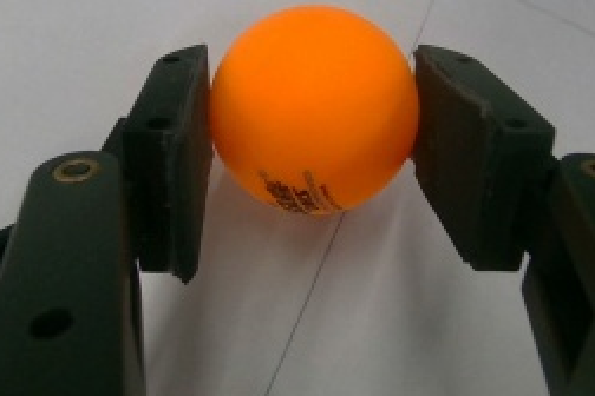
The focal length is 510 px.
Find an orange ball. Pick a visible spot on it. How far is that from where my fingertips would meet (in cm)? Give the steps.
Where the fingertips would meet: at (300, 110), depth ≈ 10.8 cm
Orange ball: at (315, 111), depth ≈ 7.7 cm
Ahead = object depth - fingertip depth = 7.7 - 10.8 = -3.1 cm
Right of the fingertips ≈ 0.1 cm
Down from the fingertips ≈ 0.2 cm
Total distance = √(ahead² + right² + down²) = √((-3.1)² + 0.1² + 0.2²) = 3.1 cm
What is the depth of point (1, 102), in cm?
12.3
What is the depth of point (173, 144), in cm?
7.6
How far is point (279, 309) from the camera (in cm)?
11.2
